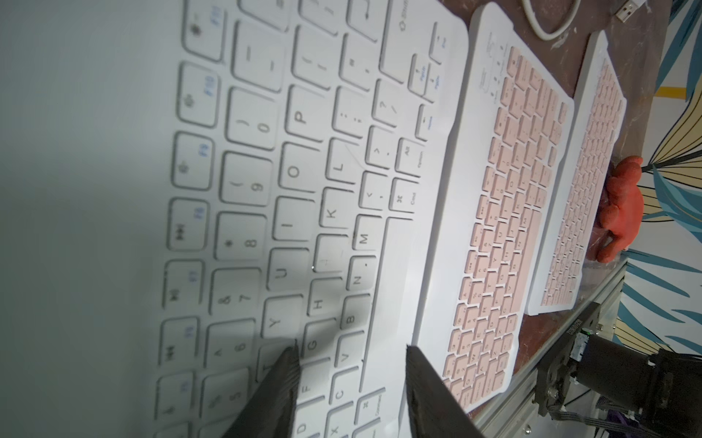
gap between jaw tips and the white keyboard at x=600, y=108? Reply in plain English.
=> Around 0.292 metres, I'd say.
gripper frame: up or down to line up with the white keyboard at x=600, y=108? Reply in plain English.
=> Move the gripper up.
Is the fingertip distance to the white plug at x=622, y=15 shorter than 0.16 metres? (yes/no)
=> no
